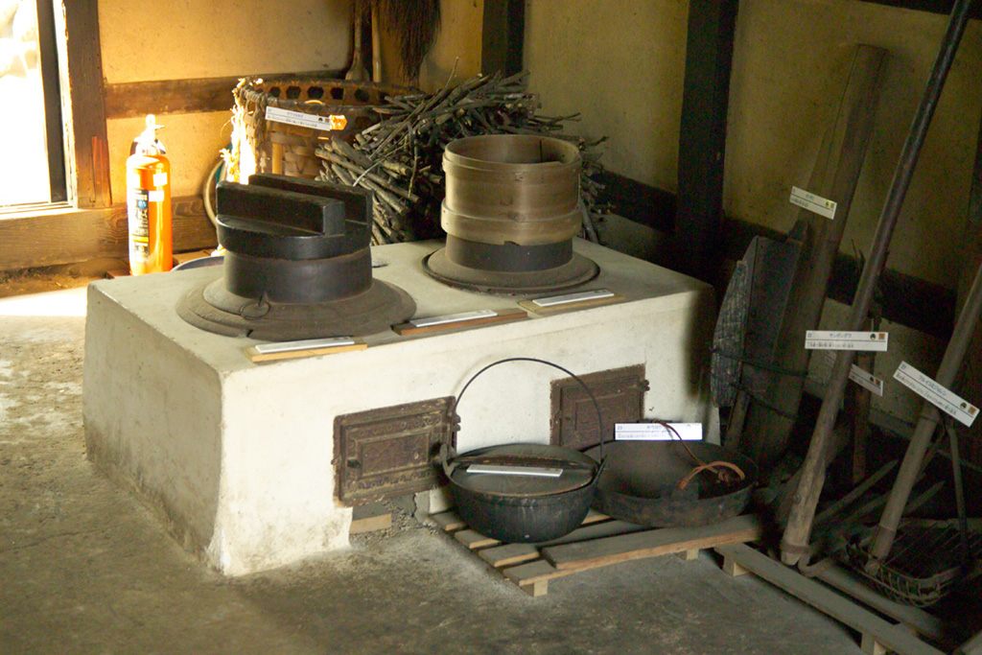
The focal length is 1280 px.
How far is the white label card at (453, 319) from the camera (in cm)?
430.9
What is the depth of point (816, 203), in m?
4.328
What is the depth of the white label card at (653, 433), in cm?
461.7
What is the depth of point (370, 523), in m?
4.363
